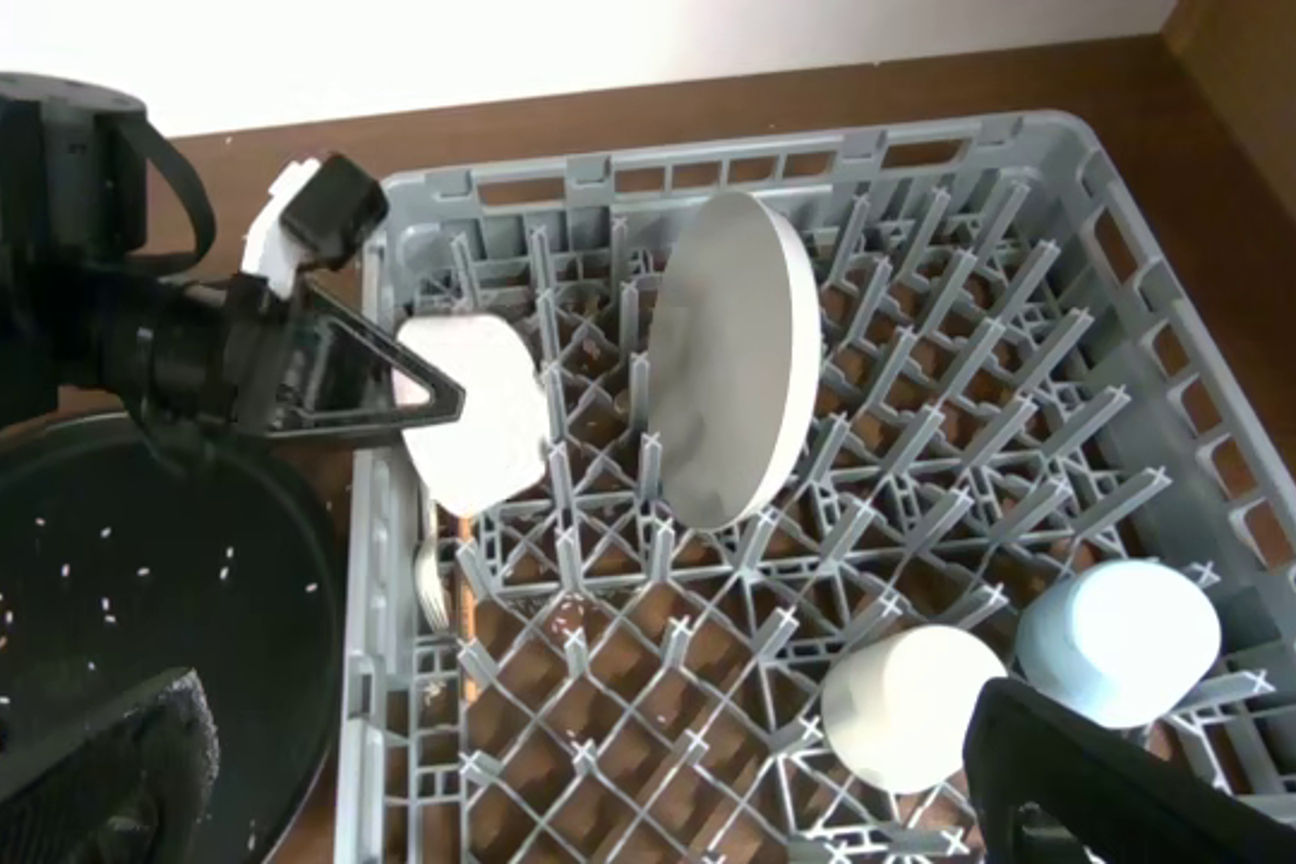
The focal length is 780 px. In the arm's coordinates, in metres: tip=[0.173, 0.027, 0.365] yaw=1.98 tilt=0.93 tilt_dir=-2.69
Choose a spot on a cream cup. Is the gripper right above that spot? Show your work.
Cream cup: at (918, 704)
Spot straight below the gripper: (611, 820)
Gap right in the picture: about 0.143 m
Gap up in the picture: about 0.045 m
Picture right, in the arm's axes = (cos(yaw), sin(yaw)) = (cos(1.98), sin(1.98)) = (-0.398, 0.917)
Picture up, in the arm's axes = (-sin(yaw), cos(yaw)) = (-0.917, -0.398)
Move = gap right * picture right + gap up * picture up = 0.143 * (-0.398, 0.917) + 0.045 * (-0.917, -0.398) = (-0.098, 0.113) m
New position = tip + move = (0.173, 0.027) + (-0.098, 0.113) = (0.075, 0.140) m
Length of the move = sqrt((-0.098)^2 + 0.113^2) = 0.150 m
Lined up (within 0.02 m)? 0.150 >= 0.02, so no
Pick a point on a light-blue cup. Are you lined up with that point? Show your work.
Light-blue cup: at (1117, 646)
Spot straight below the gripper: (611, 820)
Gap right in the picture: about 0.227 m
Gap up in the picture: about 0.065 m
Picture right, in the arm's axes = (cos(yaw), sin(yaw)) = (cos(1.98), sin(1.98)) = (-0.398, 0.917)
Picture up, in the arm's axes = (-sin(yaw), cos(yaw)) = (-0.917, -0.398)
Move = gap right * picture right + gap up * picture up = 0.227 * (-0.398, 0.917) + 0.065 * (-0.917, -0.398) = (-0.150, 0.182) m
New position = tip + move = (0.173, 0.027) + (-0.150, 0.182) = (0.023, 0.209) m
Length of the move = sqrt((-0.150)^2 + 0.182^2) = 0.236 m
Lined up (within 0.02 m)? 0.236 >= 0.02, so no
